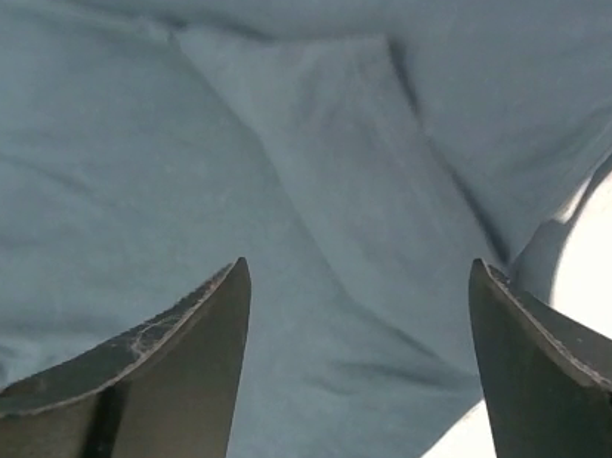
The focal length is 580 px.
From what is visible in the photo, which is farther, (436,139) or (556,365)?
(436,139)

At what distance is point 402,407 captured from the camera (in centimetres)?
31.6

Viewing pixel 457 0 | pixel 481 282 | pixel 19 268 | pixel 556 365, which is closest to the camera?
pixel 556 365

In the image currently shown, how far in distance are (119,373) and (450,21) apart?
0.877 feet

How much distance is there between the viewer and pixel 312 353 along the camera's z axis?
32.5 cm

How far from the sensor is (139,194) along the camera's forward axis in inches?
13.45

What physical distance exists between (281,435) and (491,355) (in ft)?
0.761

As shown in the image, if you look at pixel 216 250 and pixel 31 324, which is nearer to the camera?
pixel 216 250

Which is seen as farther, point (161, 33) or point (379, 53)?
point (161, 33)

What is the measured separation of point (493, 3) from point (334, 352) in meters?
0.206

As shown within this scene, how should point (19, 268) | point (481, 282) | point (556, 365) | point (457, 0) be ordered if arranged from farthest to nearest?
point (19, 268) → point (457, 0) → point (481, 282) → point (556, 365)

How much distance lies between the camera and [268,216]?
1.064 ft

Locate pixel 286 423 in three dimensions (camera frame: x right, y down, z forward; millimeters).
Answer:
(-10, 109, 332)

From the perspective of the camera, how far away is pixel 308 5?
0.312 meters

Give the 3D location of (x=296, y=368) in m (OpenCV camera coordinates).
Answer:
(-0.005, 0.077, 0.328)

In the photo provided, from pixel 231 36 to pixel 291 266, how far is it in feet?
0.425

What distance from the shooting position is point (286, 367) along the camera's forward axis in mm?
330

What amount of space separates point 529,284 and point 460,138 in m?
0.085

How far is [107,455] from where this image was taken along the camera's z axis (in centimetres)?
7.3

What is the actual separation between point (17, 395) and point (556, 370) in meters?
0.072

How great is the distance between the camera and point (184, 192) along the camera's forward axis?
33.5cm

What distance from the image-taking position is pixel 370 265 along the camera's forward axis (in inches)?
12.37

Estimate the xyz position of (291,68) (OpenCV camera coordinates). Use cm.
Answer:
(-0.7, -8.7, 31.3)
